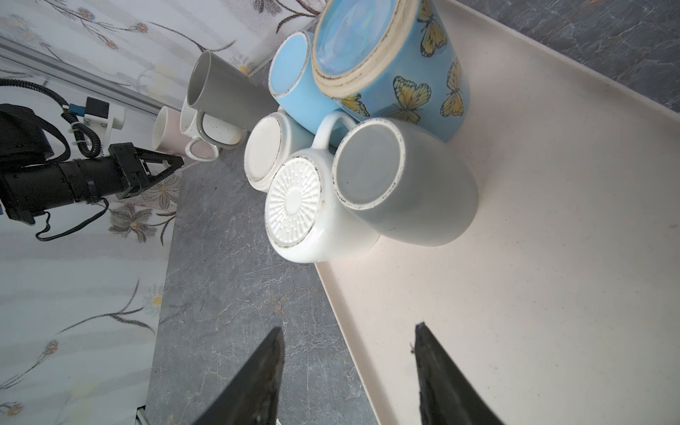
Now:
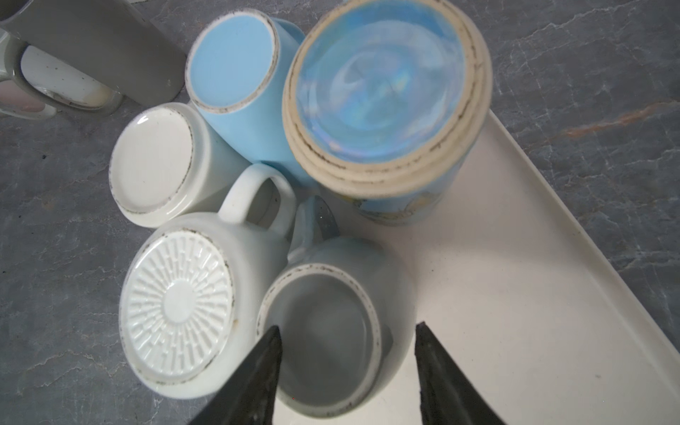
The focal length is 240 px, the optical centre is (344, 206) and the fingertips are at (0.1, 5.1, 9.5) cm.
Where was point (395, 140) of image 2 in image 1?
[367, 48]
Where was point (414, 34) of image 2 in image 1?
out of view
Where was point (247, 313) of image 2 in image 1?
[328, 193]
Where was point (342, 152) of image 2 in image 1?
[339, 70]
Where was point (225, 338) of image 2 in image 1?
[318, 212]
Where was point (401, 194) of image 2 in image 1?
[375, 79]
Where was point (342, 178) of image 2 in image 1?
[341, 84]
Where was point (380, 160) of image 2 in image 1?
[358, 62]
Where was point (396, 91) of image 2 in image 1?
[365, 22]
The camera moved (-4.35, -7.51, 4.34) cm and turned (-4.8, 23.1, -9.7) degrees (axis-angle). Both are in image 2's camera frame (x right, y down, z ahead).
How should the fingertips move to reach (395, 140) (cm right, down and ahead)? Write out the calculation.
In image 1: (367, 48)
Lens distortion: small, but non-square pixels can throw off triangulation
Depth ~ 8.2 cm
Right of the camera = (x - centre x) * depth / focal length = (395 - 344) * 8.2 / 240 = 1.7 cm
Down from the camera = (y - centre y) * depth / focal length = (140 - 206) * 8.2 / 240 = -2.3 cm
Offset = (right, down, depth) - fingertips = (1.7, -2.3, 8.2) - (0.1, 5.1, 9.5) = (1.6, -7.4, -1.3) cm
Between the fingers? no
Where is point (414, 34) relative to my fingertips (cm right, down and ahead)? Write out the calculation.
In image 1: out of view, so can't triangulate
Depth ~ 8.7 cm
Right of the camera ~ 2.5 cm
Down from the camera ~ -5.8 cm
Offset = (right, down, depth) - fingertips = (2.5, -5.8, 8.7) - (0.1, 5.1, 9.5) = (2.4, -10.9, -0.8) cm
Between the fingers? no
